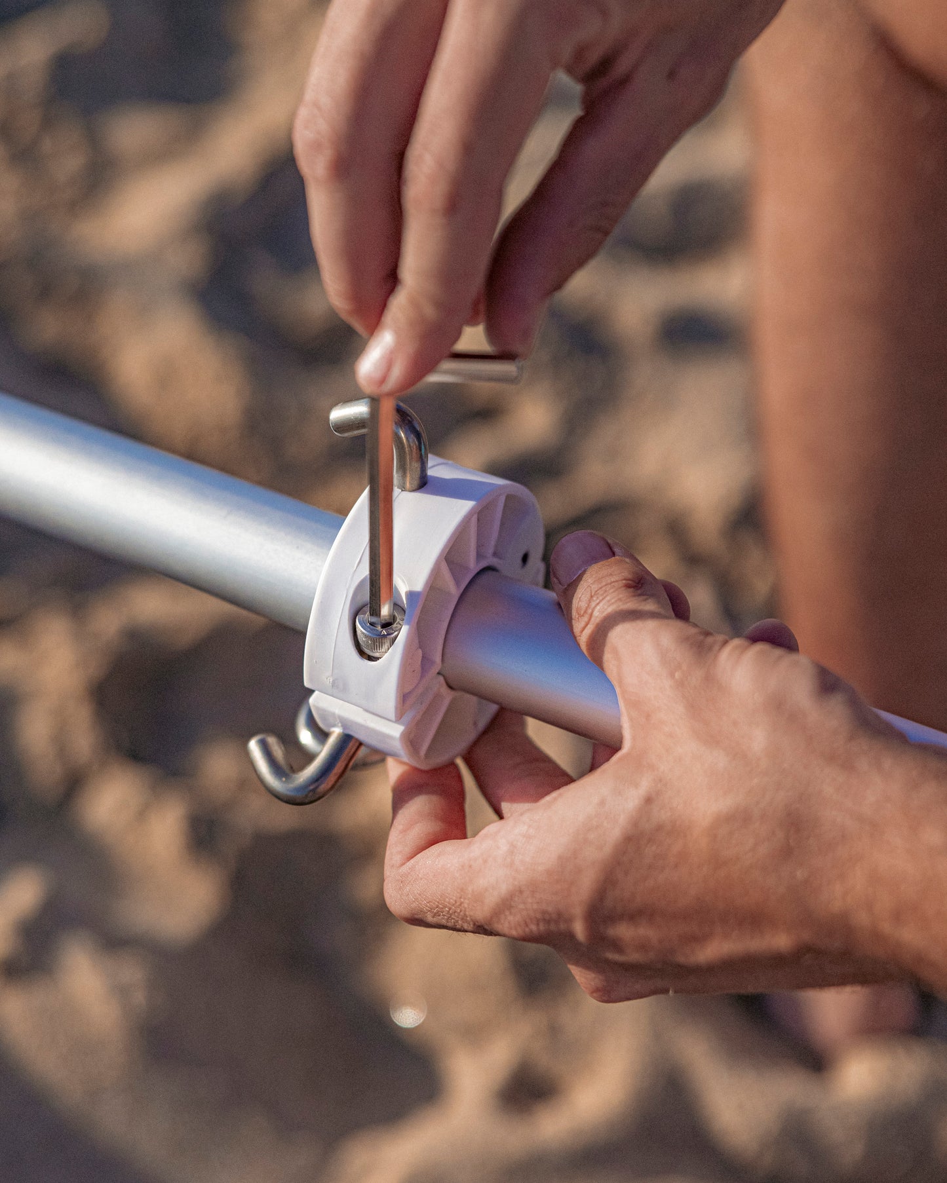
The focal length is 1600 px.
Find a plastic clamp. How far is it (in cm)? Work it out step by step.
Pixel: (426, 600)
Edges: (360, 739), (478, 472)
Size in the image = sqrt((478 - 360)^2 + (739 - 472)^2) = 292 px
Physical size: about 7.0 cm
Depth = focal length * physical size / size in the image = 1600 * 7.0 / 292 = 38.4 cm
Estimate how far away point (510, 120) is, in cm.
36.3
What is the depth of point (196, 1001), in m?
0.560
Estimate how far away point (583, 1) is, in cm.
38.1
